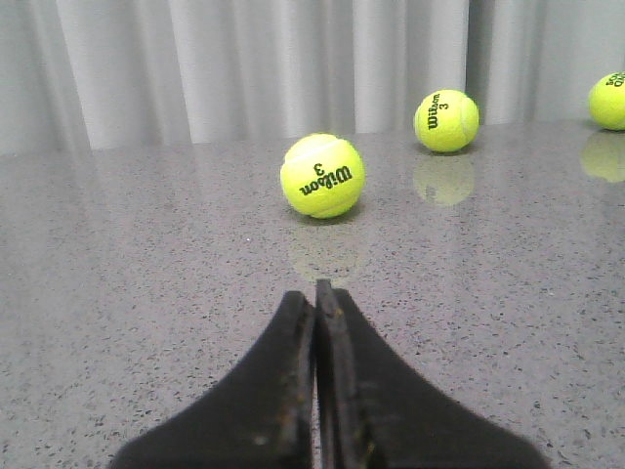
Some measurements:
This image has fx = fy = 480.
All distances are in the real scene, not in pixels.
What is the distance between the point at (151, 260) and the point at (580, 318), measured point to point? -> about 28.1 cm
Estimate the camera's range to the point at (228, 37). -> about 63.1 cm
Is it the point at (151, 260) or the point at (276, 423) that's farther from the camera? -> the point at (151, 260)
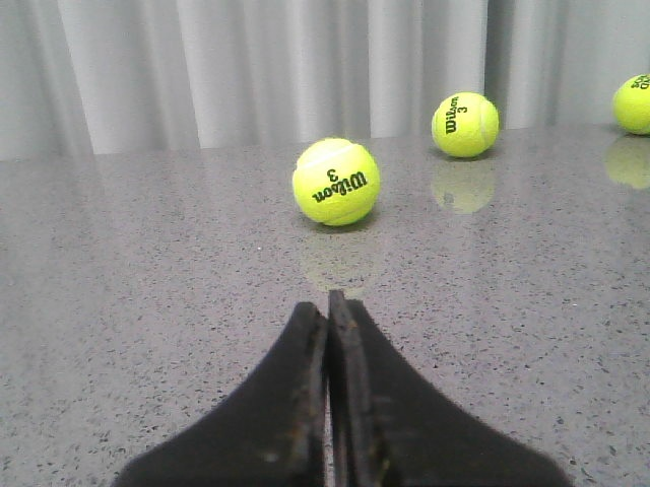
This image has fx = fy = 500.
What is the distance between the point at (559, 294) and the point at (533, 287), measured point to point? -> about 1.4 cm
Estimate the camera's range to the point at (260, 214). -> about 43.9 cm
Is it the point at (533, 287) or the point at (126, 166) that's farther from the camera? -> the point at (126, 166)
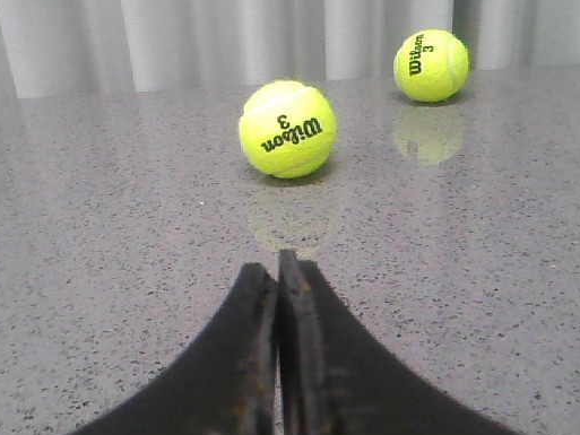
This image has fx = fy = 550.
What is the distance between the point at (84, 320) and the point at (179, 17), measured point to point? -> about 46.0 cm
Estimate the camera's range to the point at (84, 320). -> about 26.8 cm
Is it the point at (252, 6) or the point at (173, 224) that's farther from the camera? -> the point at (252, 6)
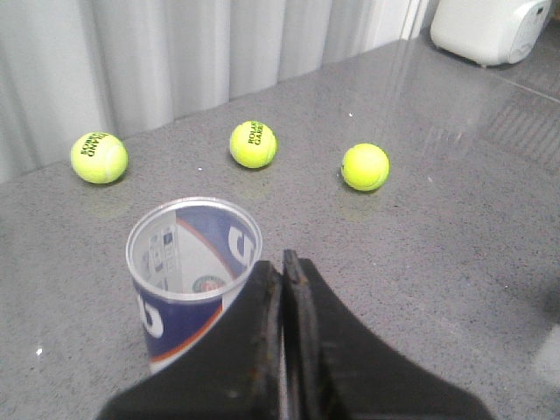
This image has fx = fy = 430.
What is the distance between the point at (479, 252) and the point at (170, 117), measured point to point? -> about 51.4 cm
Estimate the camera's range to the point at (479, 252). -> about 54.1 cm
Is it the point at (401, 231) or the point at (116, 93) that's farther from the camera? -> the point at (116, 93)
